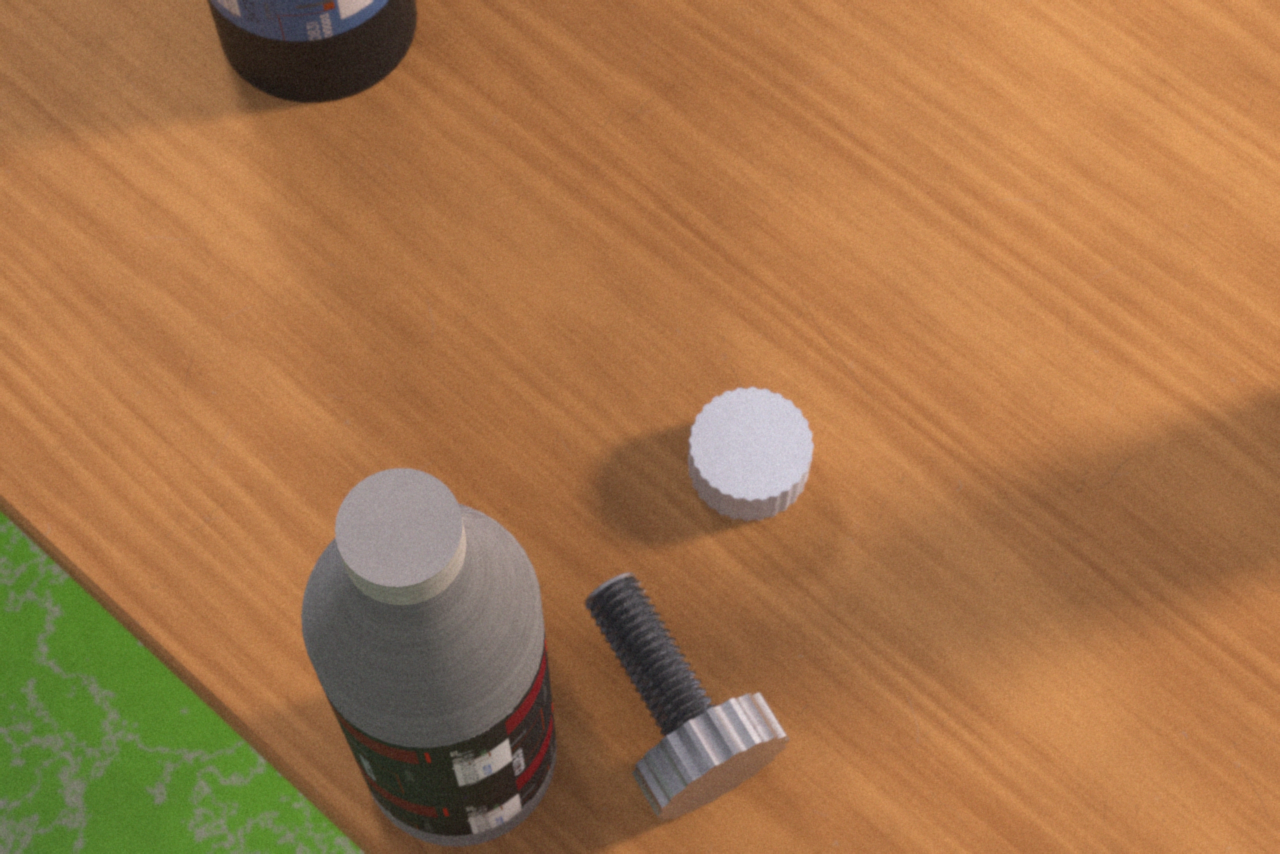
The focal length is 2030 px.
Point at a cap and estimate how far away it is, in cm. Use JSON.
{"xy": [750, 453], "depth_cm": 68.2}
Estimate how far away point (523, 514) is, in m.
0.69
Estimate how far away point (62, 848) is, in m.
1.39
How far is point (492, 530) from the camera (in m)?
0.53
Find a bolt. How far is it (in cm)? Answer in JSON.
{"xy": [679, 707], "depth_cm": 63.3}
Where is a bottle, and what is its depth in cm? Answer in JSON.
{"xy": [434, 659], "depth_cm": 50.4}
